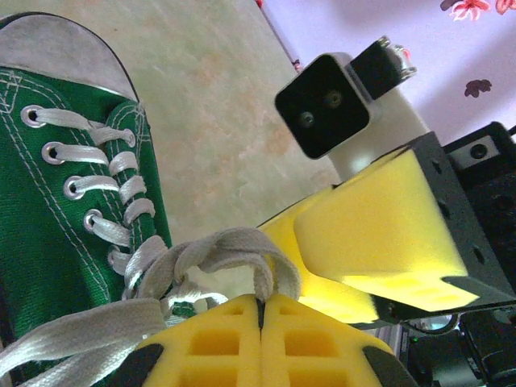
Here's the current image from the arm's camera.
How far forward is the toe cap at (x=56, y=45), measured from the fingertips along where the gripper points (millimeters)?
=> 91 millimeters
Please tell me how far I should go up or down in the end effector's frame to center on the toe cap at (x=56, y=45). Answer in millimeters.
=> 61 millimeters up
